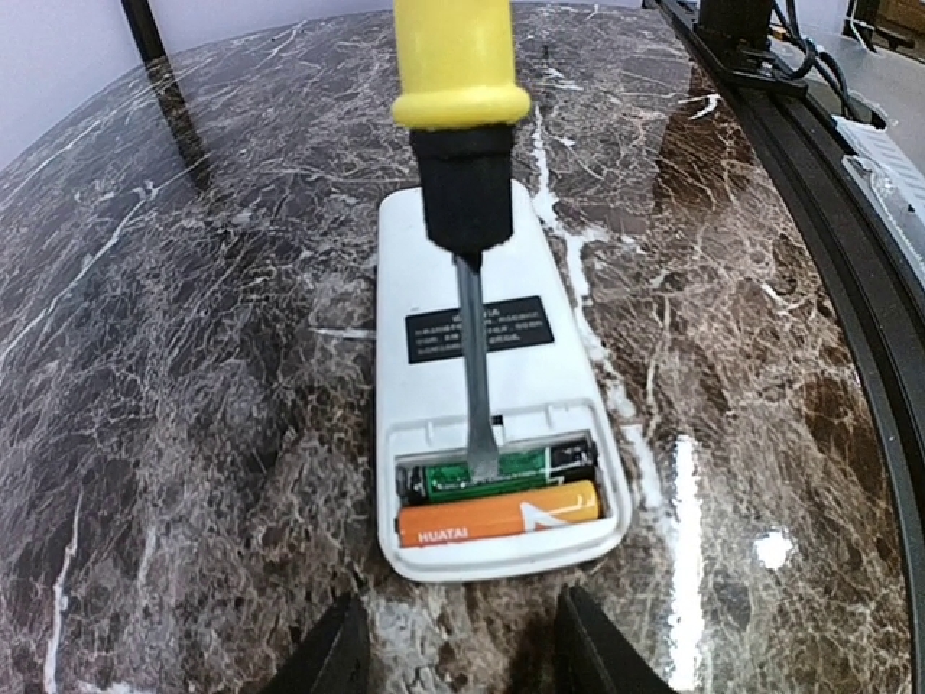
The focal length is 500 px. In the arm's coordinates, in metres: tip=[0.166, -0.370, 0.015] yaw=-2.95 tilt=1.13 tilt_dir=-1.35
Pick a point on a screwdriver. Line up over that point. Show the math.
Screwdriver: pixel (460, 87)
Going straight down, the gripper lands at: (464, 617)
Gap right in the image ≈ 0.007 m
Gap up in the image ≈ 0.041 m
Image right, in the arm's axes = (cos(yaw), sin(yaw)) = (cos(-2.95), sin(-2.95)) = (-0.982, -0.190)
Image up, in the arm's axes = (-sin(yaw), cos(yaw)) = (0.190, -0.982)
Move = gap right * image right + gap up * image up = 0.007 * (-0.982, -0.190) + 0.041 * (0.190, -0.982) = (0.001, -0.042) m
New position = tip + move = (0.166, -0.370) + (0.001, -0.042) = (0.167, -0.412) m
Length of the move = sqrt(0.001^2 + (-0.042)^2) = 0.042 m
Lined up already (within 0.02 m)? 0.042 >= 0.02, so no
